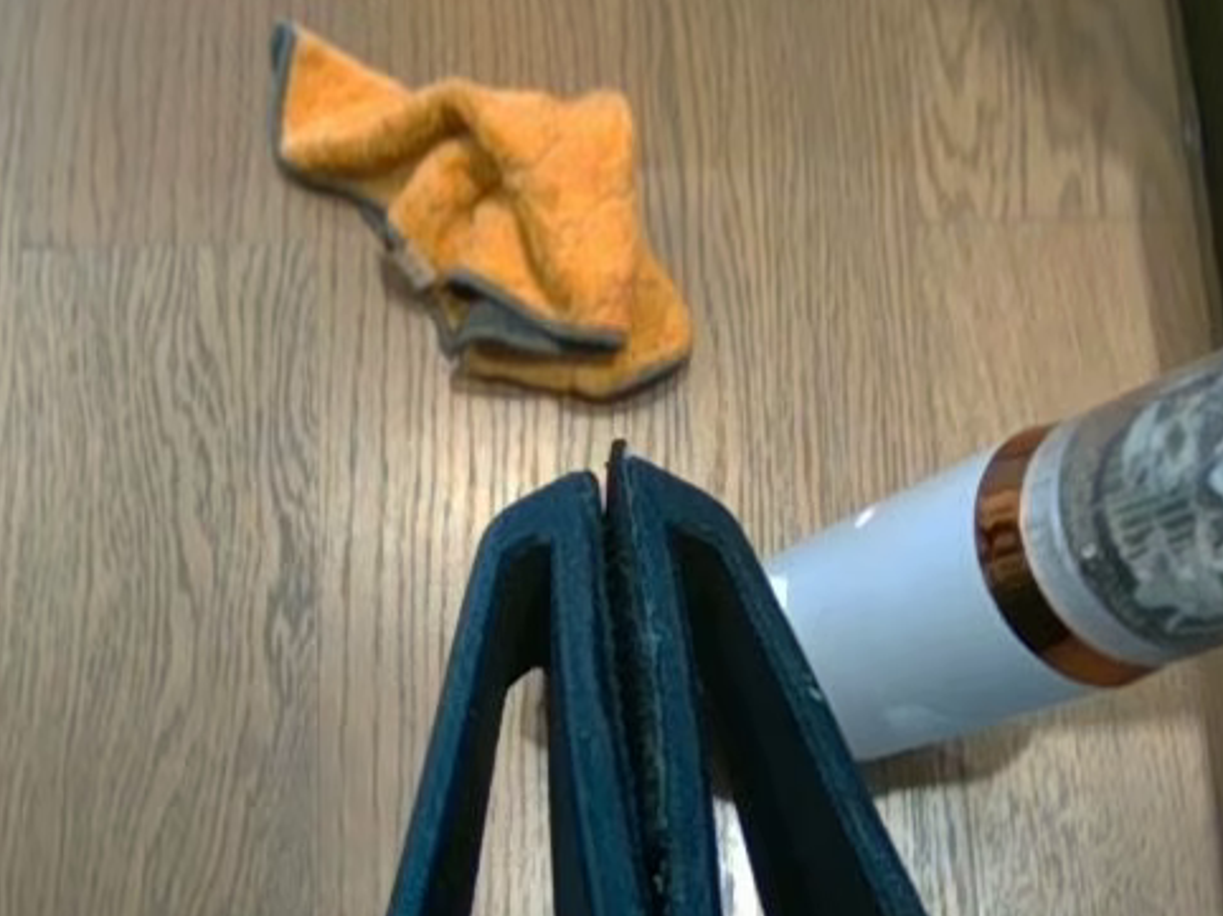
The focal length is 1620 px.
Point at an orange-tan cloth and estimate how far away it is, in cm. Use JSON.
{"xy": [485, 173], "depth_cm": 64.8}
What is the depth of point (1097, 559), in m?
0.401
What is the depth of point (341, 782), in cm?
62.8
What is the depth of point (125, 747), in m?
0.633
